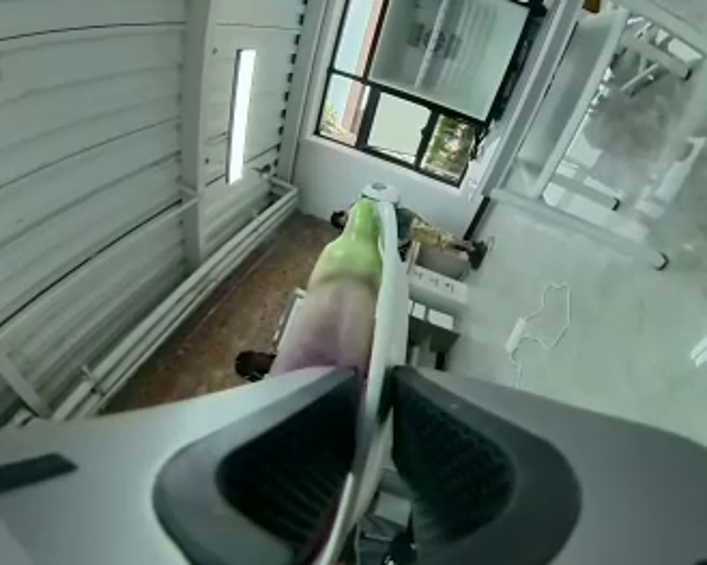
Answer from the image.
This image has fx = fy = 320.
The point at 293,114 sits 389.9 centimeters from the camera.
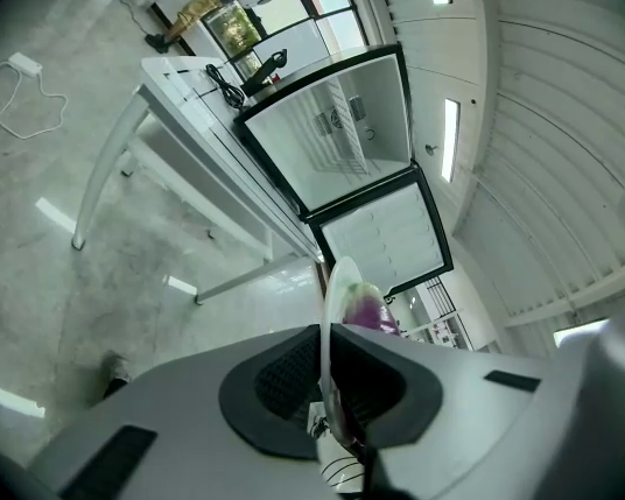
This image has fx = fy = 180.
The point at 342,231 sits 62.9 centimeters from the camera.
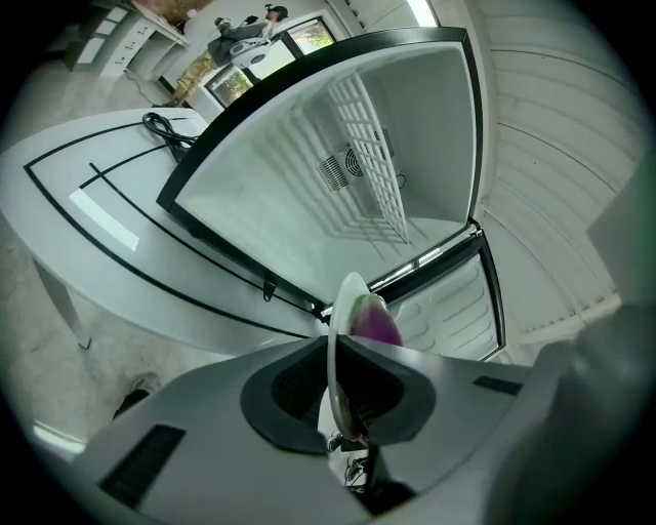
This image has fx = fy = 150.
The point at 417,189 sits 39.7 centimeters from the camera.
